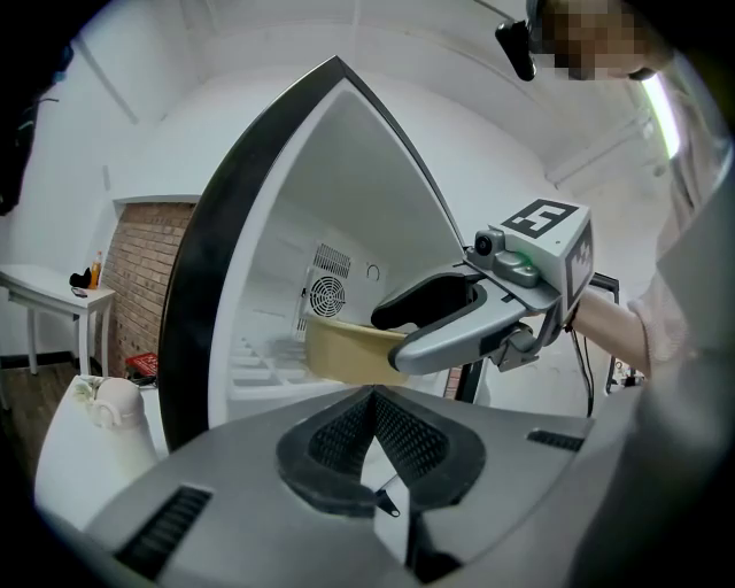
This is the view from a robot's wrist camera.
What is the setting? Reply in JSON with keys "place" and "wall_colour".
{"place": "indoor room", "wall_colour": "mostly white"}
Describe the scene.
A wide-angle view from a gripper shows its dark, textured jaws in the foreground, with a white-lined appliance like a small fridge ahead. A second gripper, held by a person on the right, reaches toward a yellowish round container inside it. White tables and a patch of brick wall are on the left.
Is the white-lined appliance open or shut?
Open
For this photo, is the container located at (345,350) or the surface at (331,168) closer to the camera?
The container located at (345,350)
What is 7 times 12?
84
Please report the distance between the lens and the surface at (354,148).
Approx. 15.2 cm
